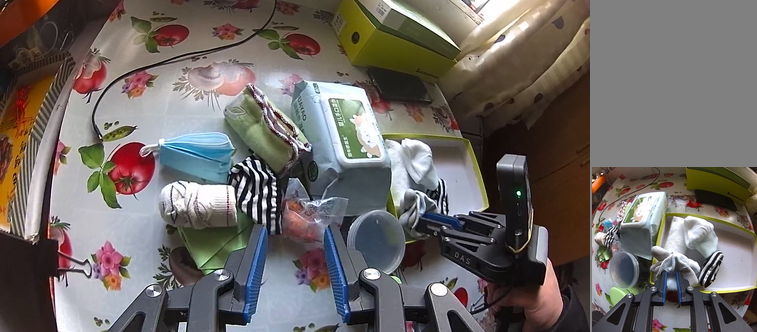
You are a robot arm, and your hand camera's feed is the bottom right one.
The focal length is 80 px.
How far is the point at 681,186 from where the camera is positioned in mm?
246

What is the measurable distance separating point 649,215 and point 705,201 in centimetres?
18.9

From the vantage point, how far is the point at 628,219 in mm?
129

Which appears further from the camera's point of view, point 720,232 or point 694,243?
point 720,232

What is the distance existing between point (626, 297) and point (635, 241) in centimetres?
11.1

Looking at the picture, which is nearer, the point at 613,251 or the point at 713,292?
the point at 713,292

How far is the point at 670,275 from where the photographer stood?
0.368 feet

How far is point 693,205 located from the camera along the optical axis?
8.21 inches

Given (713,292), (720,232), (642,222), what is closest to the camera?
(713,292)

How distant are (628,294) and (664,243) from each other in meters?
0.118

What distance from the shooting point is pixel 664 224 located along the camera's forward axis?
16.6cm

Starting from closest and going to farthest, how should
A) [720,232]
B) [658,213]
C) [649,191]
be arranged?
[658,213] → [720,232] → [649,191]

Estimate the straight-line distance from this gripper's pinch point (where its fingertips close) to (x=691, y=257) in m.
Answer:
0.059

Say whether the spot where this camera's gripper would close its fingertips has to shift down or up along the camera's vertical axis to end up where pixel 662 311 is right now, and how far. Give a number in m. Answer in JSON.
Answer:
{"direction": "down", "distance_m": 0.103}

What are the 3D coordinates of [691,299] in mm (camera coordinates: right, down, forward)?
(18, 48, 63)

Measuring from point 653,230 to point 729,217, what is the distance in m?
0.236

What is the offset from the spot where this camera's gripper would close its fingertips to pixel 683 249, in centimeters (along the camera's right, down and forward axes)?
(2.2, -4.3, 2.0)

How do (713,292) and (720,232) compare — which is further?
(720,232)

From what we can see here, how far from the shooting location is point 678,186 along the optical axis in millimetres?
246

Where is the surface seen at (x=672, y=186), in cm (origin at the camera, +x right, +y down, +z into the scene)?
(-0.5, -26.8, 25.0)

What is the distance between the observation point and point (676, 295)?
0.148m

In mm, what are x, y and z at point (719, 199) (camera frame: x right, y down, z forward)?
(163, -181, 204)

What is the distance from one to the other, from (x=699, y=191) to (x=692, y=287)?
299mm

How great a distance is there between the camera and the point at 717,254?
0.416 feet

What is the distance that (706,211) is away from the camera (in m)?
0.201

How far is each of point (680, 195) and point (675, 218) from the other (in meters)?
0.137

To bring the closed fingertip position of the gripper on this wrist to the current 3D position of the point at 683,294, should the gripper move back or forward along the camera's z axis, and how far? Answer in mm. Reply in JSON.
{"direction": "back", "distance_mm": 58}
